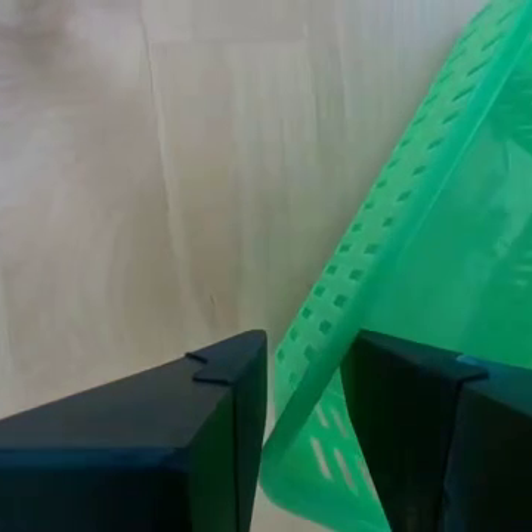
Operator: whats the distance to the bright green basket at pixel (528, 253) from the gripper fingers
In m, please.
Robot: 0.106 m.
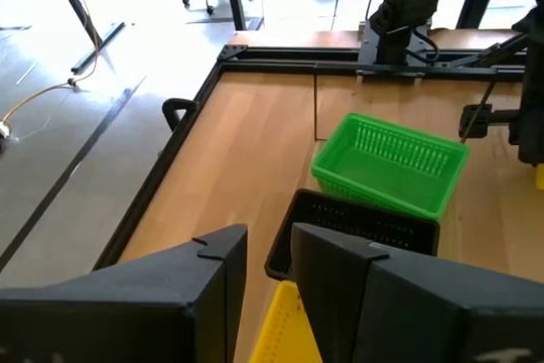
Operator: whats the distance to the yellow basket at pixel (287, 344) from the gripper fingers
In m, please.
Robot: 0.283 m.
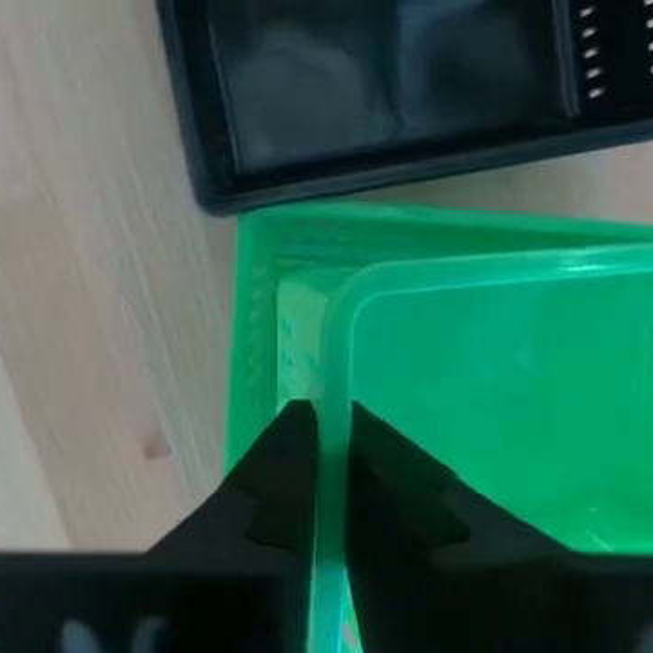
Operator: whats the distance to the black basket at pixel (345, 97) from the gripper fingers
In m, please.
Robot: 0.154 m.
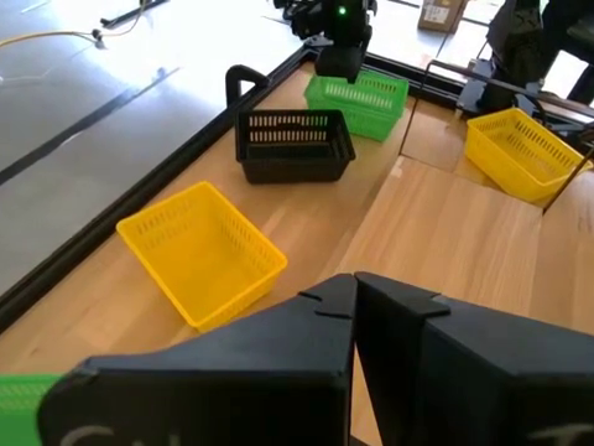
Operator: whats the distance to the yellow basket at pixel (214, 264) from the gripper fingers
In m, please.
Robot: 0.371 m.
